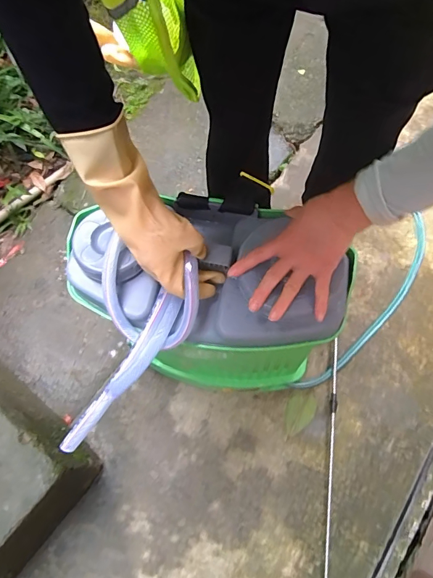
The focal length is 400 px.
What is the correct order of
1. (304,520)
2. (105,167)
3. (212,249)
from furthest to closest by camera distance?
1. (304,520)
2. (212,249)
3. (105,167)

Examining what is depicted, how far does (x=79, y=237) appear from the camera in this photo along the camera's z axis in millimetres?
536

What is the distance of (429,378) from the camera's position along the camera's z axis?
97.1cm

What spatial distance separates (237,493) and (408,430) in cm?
41.0

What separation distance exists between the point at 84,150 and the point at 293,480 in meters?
0.81

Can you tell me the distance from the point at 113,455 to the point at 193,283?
61.2 cm

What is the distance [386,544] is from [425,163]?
84.4 centimetres

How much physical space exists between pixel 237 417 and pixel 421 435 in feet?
1.37

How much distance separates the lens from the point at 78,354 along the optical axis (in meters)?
1.02

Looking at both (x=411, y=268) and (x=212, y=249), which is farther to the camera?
(x=411, y=268)

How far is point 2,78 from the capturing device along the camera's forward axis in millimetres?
1107

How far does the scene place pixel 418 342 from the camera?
1.01 m

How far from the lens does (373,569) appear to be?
843 millimetres

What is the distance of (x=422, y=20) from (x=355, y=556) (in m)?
0.95

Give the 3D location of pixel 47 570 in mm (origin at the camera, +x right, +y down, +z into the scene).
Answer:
(-339, 562, 847)

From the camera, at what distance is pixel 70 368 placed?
101.4 cm

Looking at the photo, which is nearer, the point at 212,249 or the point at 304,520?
the point at 212,249

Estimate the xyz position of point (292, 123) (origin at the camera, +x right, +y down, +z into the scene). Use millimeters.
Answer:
(249, -542, 1281)

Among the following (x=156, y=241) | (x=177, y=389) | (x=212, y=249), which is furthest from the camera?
(x=177, y=389)

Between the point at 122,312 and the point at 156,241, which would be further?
the point at 122,312

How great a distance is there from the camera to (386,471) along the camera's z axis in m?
0.91

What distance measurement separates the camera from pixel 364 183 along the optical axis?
384mm

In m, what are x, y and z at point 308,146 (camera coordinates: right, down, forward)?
(0.293, -0.453, 1.245)
